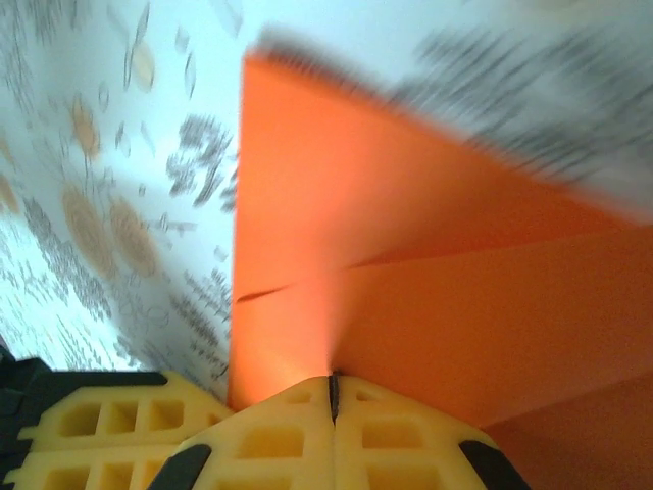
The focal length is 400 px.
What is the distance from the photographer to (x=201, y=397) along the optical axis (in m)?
0.131

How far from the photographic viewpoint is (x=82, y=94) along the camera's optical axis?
0.120m

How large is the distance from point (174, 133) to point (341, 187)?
5.1 centimetres

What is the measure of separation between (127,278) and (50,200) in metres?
0.063

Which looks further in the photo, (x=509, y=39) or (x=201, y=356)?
(x=201, y=356)

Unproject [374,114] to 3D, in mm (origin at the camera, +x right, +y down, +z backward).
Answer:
(7, -20, -61)

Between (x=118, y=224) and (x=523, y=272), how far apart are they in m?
0.133

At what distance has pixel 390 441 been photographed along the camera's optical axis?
72 millimetres

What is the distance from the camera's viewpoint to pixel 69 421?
11.7 cm

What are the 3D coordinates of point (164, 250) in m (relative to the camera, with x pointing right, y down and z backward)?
(-0.052, 0.002, -0.125)

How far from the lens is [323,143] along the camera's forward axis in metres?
0.069

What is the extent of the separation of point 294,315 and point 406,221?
41 mm

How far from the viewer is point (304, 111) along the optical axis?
0.069 metres

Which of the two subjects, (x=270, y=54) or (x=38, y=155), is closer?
(x=270, y=54)

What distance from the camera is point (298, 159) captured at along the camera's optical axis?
74 mm

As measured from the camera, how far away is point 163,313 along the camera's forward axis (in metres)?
0.145

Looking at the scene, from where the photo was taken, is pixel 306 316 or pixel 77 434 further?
pixel 77 434
